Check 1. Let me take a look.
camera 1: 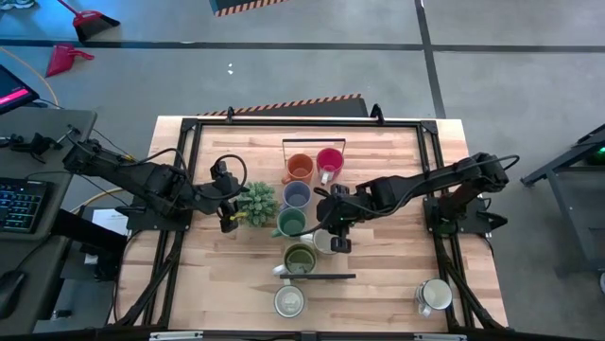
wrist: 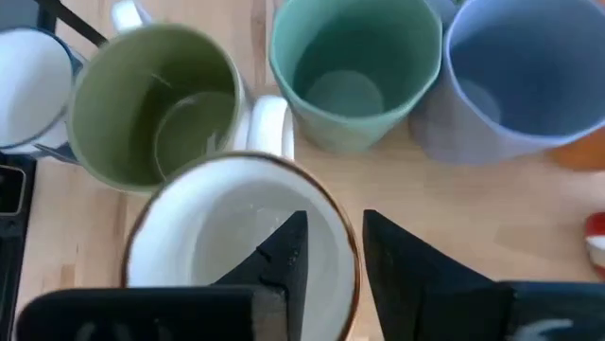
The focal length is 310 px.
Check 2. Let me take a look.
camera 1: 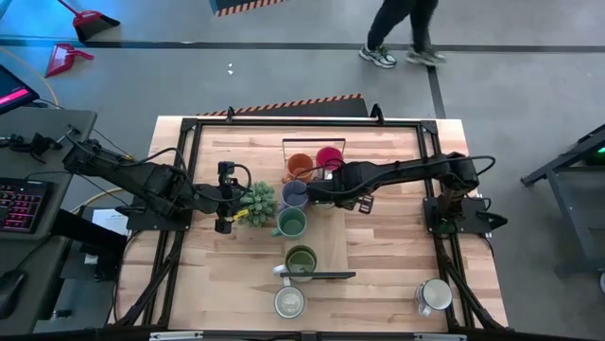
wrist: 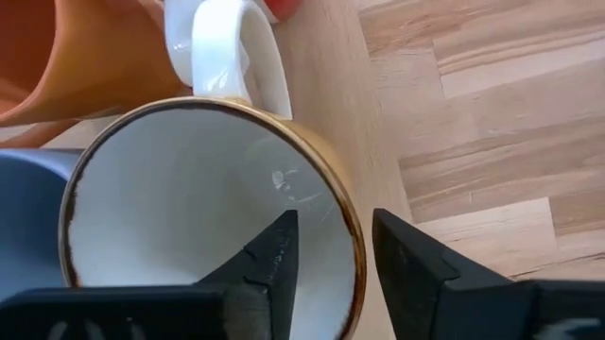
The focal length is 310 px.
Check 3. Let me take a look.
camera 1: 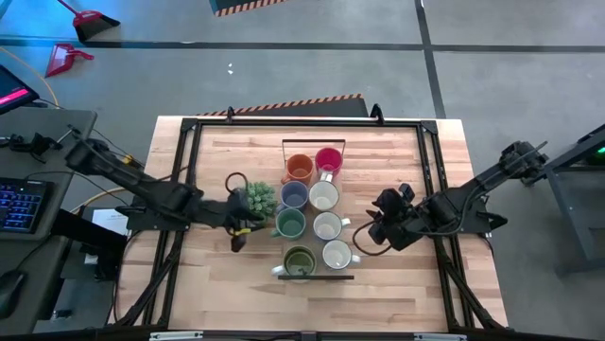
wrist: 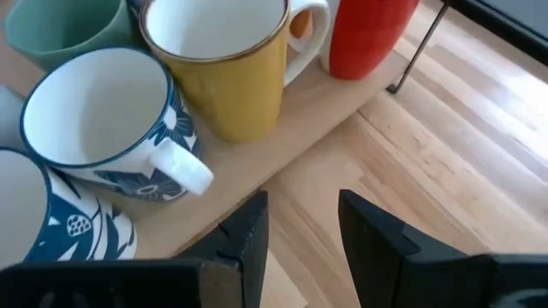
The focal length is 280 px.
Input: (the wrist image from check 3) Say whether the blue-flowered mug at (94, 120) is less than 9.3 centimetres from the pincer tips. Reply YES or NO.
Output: NO
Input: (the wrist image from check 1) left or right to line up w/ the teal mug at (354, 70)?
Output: Right
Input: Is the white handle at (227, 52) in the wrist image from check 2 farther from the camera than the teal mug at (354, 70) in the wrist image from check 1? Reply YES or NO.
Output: NO
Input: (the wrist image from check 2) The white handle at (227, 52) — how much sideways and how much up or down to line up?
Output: 3.5 centimetres left, 5.7 centimetres up
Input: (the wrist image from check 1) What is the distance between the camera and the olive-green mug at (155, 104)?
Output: 21.9 centimetres
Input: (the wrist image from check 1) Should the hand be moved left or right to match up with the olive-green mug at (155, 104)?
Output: Left
